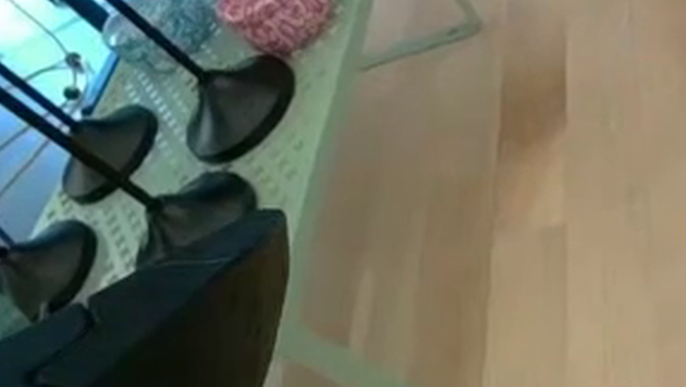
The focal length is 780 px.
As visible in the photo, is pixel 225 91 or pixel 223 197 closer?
pixel 223 197

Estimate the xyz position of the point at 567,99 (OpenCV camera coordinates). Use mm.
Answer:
(144, -60, 481)

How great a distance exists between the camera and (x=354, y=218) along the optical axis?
0.54m

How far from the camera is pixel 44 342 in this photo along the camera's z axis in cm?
7.2

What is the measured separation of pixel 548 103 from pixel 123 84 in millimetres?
286

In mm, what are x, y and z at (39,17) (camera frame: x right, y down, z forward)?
(-1313, -774, 3495)

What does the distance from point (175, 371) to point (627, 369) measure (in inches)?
13.15

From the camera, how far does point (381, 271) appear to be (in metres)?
0.50

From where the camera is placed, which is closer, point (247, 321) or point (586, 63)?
point (247, 321)

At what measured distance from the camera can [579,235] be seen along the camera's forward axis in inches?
16.66

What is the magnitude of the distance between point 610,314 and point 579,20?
22.2 centimetres

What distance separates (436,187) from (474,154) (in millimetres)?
34

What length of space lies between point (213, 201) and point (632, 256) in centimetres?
21.4

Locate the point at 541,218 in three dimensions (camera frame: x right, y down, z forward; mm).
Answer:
(116, 15, 445)

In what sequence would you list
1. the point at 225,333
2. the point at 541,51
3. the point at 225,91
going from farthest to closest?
the point at 541,51 > the point at 225,91 > the point at 225,333

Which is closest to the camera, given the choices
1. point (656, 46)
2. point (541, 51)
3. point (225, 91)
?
point (225, 91)

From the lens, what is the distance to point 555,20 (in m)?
0.53

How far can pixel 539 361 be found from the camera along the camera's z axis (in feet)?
1.31

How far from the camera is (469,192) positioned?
19.30 inches

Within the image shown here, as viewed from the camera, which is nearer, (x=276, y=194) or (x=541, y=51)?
(x=276, y=194)

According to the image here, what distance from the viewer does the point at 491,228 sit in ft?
1.52

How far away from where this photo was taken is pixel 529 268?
43.2 cm

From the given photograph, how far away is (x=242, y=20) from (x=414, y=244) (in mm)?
177
